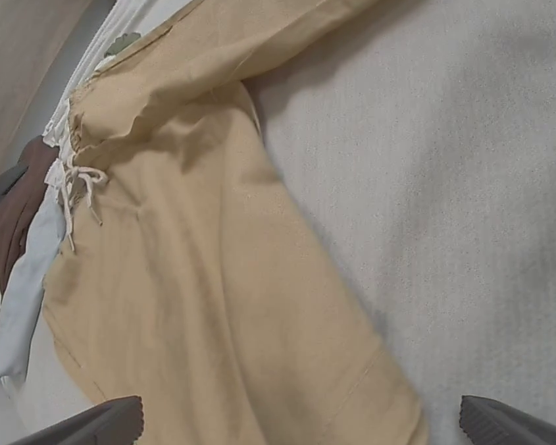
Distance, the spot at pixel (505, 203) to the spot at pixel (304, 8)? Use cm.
20 centimeters.
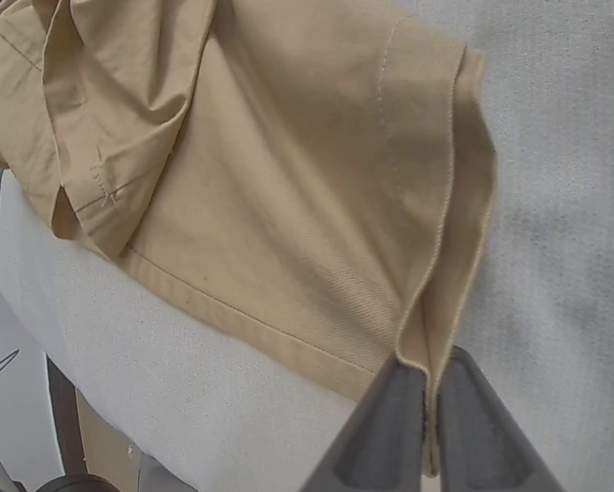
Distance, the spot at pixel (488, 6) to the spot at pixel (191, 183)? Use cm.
15 centimeters.
